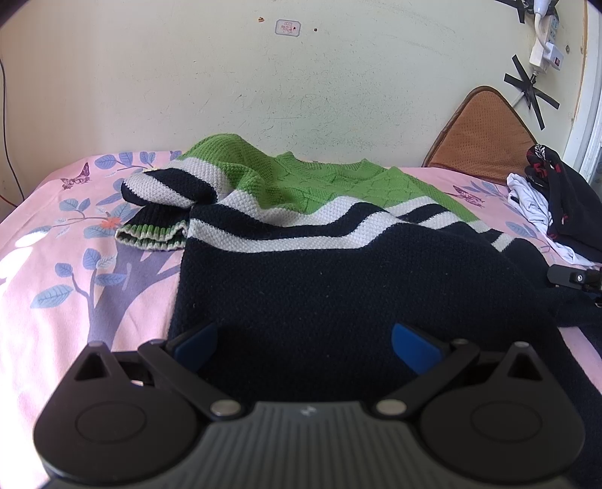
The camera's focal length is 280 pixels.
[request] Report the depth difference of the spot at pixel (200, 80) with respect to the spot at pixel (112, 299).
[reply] I'd say 0.163 m.
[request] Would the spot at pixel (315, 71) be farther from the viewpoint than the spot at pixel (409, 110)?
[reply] No
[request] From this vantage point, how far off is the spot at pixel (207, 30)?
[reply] It's about 0.274 m away.
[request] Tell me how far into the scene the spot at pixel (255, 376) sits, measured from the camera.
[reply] Depth: 0.128 m.
